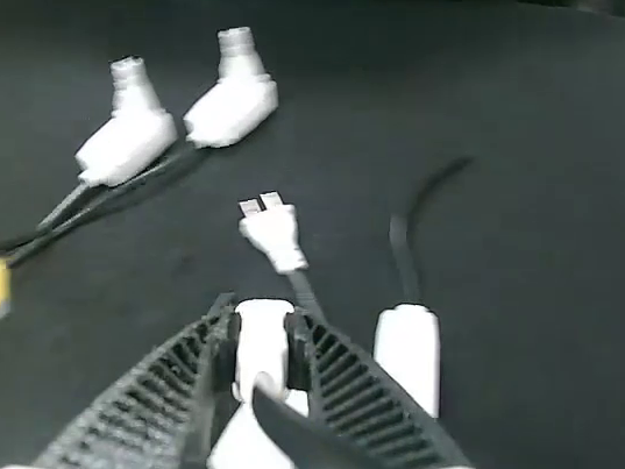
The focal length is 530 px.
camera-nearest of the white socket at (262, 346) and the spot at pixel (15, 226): white socket at (262, 346)
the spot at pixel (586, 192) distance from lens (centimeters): 27.9
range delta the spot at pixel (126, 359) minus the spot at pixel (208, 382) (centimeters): 14.2
